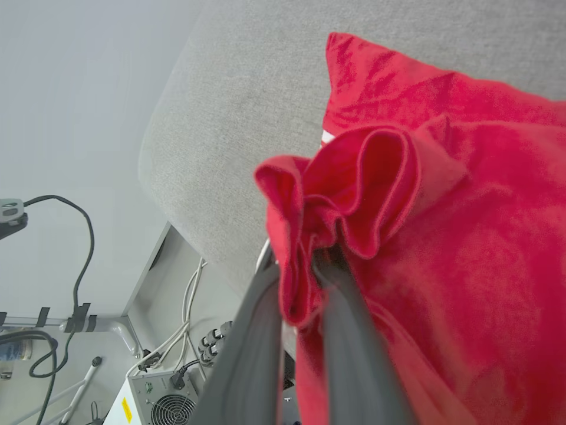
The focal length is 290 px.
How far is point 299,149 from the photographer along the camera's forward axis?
0.23 meters

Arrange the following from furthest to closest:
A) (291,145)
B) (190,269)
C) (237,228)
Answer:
(190,269)
(237,228)
(291,145)

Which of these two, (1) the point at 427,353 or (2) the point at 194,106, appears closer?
(1) the point at 427,353

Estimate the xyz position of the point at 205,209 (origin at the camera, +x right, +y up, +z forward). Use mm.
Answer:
(-83, 4, 315)

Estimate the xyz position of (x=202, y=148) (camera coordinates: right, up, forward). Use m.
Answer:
(-0.092, 0.074, 0.338)

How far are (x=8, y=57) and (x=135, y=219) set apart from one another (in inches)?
19.76

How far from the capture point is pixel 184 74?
0.45 metres

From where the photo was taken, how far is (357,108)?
0.530ft

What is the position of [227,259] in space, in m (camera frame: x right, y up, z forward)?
(-0.052, -0.044, 0.277)

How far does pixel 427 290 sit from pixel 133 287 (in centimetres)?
117.2

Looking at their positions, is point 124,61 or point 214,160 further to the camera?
point 124,61

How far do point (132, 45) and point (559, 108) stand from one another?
81.0cm

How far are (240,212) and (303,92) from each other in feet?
0.39

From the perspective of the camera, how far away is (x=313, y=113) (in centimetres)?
22.4

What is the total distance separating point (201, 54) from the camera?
0.42 m

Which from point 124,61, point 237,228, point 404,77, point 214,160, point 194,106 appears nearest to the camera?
point 404,77

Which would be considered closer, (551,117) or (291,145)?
(551,117)

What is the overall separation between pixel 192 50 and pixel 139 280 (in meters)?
0.89

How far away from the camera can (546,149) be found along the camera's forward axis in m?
0.11

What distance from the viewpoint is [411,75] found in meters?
0.15

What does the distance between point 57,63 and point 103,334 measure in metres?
0.96

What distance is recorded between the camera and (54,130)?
72.9cm

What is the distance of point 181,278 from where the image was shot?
3.147 ft
